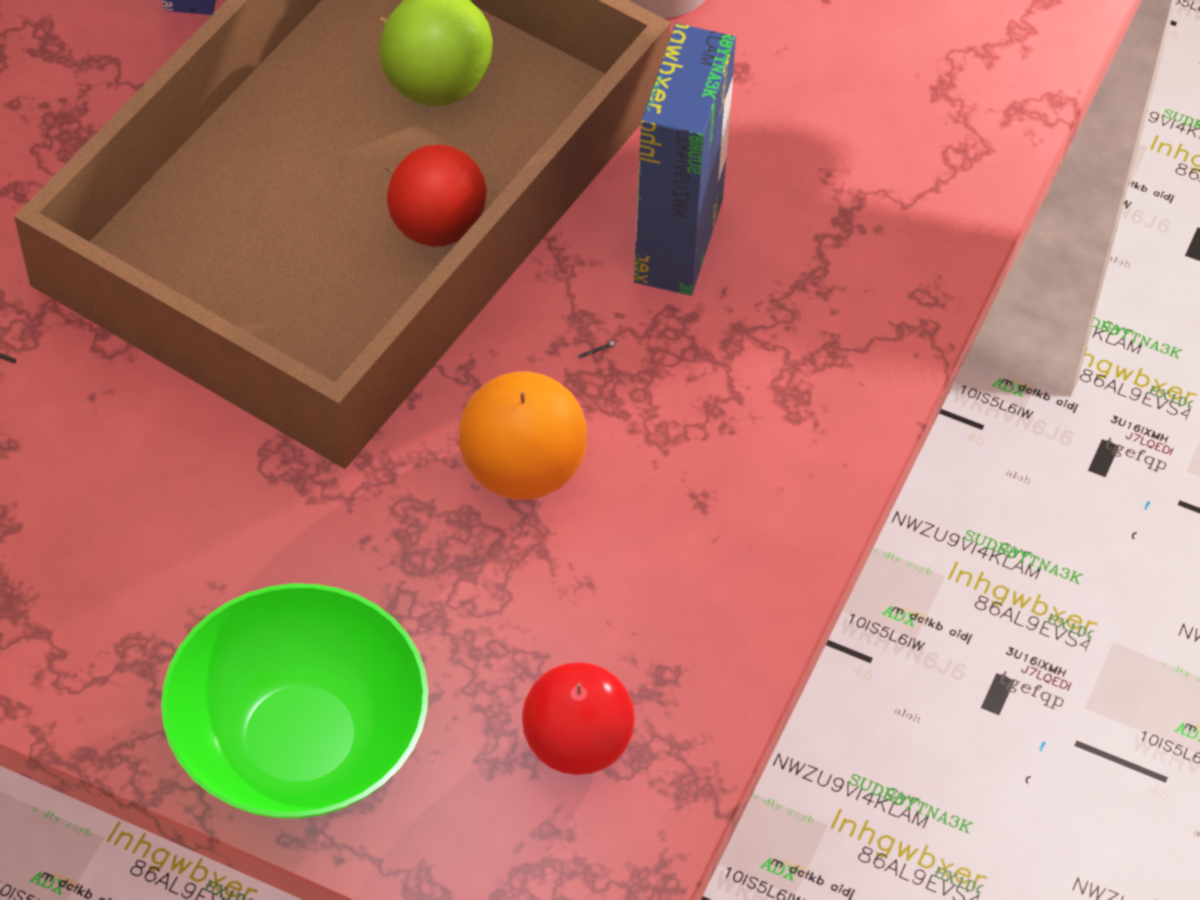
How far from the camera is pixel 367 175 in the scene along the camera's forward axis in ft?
6.871

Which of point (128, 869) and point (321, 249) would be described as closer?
point (321, 249)

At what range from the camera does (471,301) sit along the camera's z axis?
201.3cm

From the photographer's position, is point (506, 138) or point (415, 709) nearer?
point (415, 709)

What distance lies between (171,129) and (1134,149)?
0.832 meters

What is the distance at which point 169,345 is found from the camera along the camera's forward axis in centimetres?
198.3

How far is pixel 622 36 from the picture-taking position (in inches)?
82.85

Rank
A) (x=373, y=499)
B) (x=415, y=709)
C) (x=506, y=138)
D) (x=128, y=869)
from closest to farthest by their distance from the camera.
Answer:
(x=415, y=709) < (x=373, y=499) < (x=506, y=138) < (x=128, y=869)

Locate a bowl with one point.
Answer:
(294, 700)

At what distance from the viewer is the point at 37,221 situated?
197.7 cm

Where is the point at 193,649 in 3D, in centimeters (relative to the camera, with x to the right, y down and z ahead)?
(-24.4, 12.0, 184.1)

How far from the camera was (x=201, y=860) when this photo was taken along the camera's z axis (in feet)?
8.230

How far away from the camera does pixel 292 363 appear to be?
6.294ft

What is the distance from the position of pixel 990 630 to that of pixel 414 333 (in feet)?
2.810

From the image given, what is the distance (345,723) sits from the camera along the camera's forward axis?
1858 mm

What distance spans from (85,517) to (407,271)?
0.910 feet

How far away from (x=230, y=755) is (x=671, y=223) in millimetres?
450

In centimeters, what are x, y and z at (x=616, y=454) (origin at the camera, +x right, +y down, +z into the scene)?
(1.1, 0.3, 197.5)
